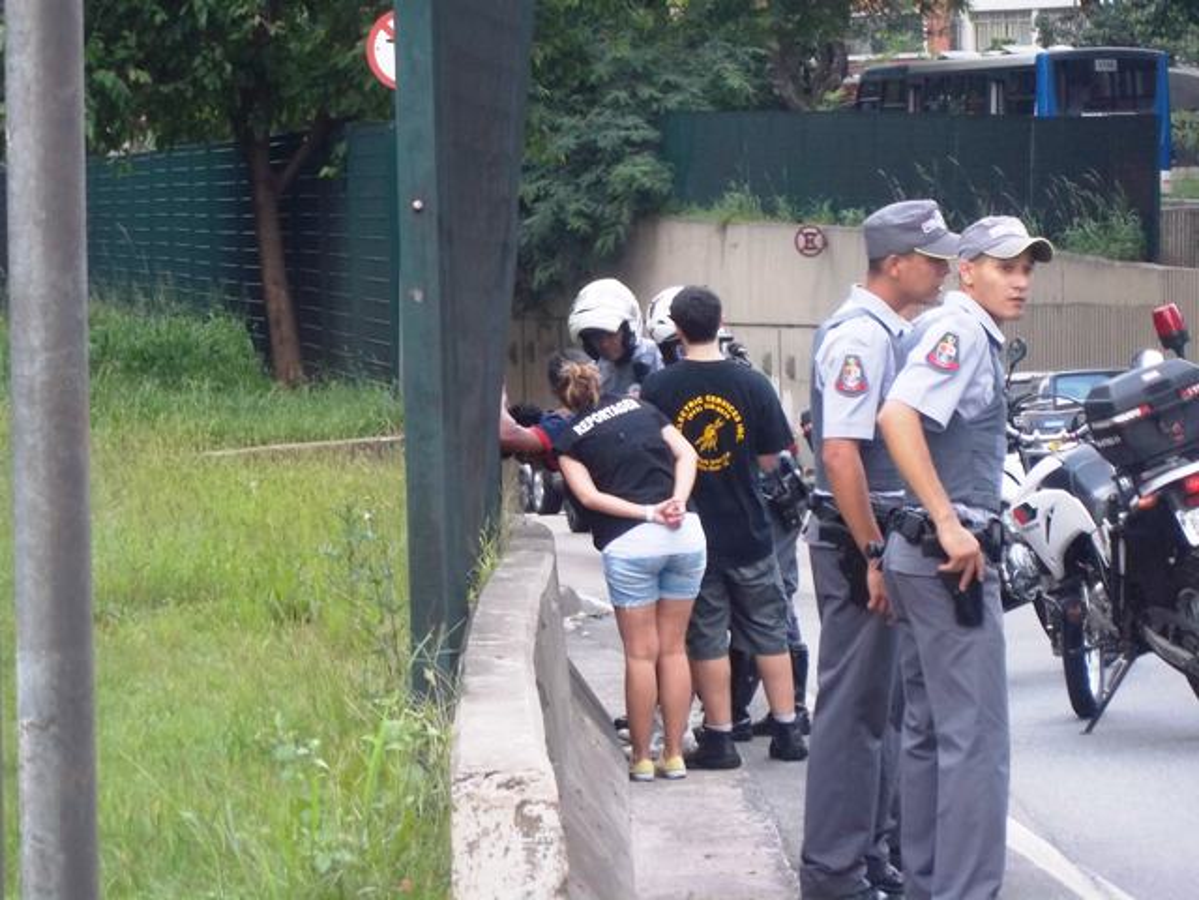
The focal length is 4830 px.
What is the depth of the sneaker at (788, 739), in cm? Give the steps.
Edge pixels: (794, 717), (794, 761)
Physical size across the view: about 16.3 cm
Size in the image = 761 - 717 = 44 px
Distance from the camera = focal length * physical size / size in the image = 4830 * 16.3 / 44 = 1789.3 cm
